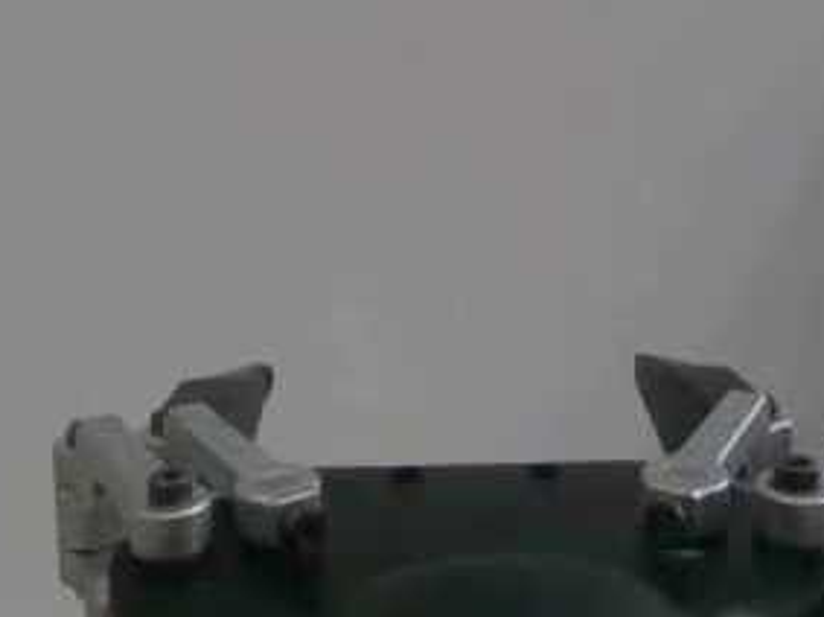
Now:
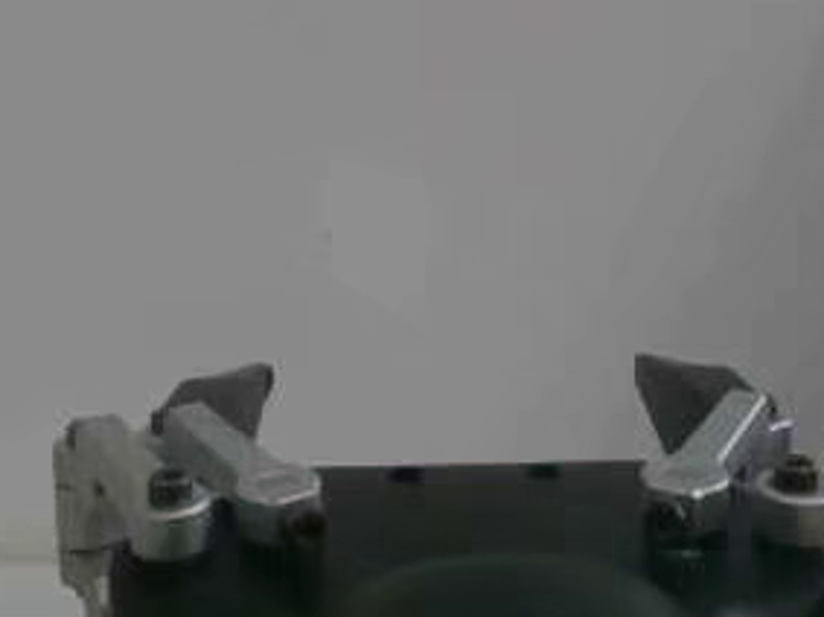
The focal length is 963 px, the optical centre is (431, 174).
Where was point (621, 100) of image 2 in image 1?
[617, 199]
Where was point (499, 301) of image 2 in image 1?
[499, 410]
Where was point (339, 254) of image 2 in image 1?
[334, 369]
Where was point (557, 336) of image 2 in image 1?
[560, 443]
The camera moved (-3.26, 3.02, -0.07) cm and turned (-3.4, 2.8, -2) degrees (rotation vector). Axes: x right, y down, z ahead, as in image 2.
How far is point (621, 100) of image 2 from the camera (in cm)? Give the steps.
Match in image 1: (617, 199)
Lens distortion: small
Corrected for the turn = (617, 199) rotated by (3.4, -2.8, 2) degrees = (569, 147)
Shift in x = 569 - 621 = -52 px
Pixels from centre = 569 - 431 = 138 px
Depth = (focal length × move right - pixels from centre × move ahead) / shift = (963 × (-3.26) - 138 × (-0.07)) / (-52) = (-3139.38 - (-9.66)) / (-52) = -3129.72 / (-52) = 60.2 cm
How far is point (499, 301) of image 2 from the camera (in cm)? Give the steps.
Match in image 1: (499, 410)
Lens distortion: small
Corrected for the turn = (499, 410) rotated by (3.4, -2.8, 2) degrees = (444, 351)
Shift in x = 444 - 499 = -55 px
Pixels from centre = 444 - 431 = 13 px
Depth = (focal length × move right - pixels from centre × move ahead) / shift = (963 × (-3.26) - 13 × (-0.07)) / (-55) = (-3139.38 - (-0.91)) / (-55) = -3138.47 / (-55) = 57.1 cm
